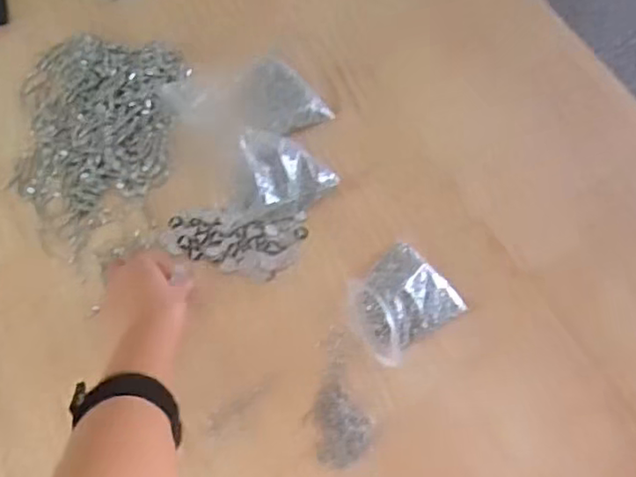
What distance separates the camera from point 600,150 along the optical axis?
2.470 feet

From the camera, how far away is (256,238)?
623 millimetres

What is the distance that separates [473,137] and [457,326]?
0.815 ft

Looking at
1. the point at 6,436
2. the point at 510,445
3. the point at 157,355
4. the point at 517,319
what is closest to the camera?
the point at 157,355

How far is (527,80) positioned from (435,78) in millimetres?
113

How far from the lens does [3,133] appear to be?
64.7cm

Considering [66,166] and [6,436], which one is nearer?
[6,436]

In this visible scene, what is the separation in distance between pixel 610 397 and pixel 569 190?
0.768ft

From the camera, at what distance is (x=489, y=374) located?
594mm

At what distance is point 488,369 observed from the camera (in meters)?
0.596

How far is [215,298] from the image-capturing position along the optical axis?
1.932ft

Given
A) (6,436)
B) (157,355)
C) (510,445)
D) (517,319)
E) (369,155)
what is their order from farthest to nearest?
(369,155) > (517,319) > (510,445) > (6,436) > (157,355)

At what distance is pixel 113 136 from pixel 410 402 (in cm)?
40.0

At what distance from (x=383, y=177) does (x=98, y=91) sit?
32.5 centimetres

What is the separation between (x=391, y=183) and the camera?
688 millimetres

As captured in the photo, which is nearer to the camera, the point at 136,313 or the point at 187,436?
the point at 136,313

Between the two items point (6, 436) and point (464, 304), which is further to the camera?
point (464, 304)

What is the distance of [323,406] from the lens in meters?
0.560

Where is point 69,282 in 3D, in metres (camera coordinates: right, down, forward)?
(-0.234, 0.041, 0.580)

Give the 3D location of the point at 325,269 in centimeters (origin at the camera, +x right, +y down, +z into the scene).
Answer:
(0.7, 3.1, 61.9)

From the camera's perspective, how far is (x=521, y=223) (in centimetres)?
68.2

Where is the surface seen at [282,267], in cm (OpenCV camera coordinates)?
(-3.5, 2.8, 61.6)

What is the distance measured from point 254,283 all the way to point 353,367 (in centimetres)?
12.2
